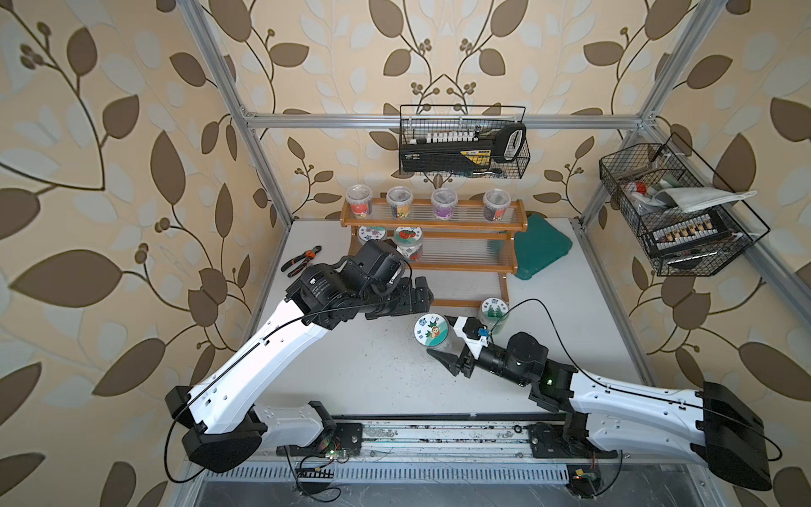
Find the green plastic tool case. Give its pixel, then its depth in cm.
(538, 246), 76.4 cm
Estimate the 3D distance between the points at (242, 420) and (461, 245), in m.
0.886
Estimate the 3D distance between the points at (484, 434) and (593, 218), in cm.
89.8
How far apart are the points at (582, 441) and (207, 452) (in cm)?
66.3
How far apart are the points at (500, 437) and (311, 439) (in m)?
0.446
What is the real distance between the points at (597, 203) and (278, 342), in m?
1.200
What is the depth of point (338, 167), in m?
1.073
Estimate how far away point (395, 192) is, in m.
0.818
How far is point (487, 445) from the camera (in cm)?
75.4
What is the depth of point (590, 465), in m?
0.720
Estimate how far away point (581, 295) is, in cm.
101.4
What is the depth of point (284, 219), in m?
1.234
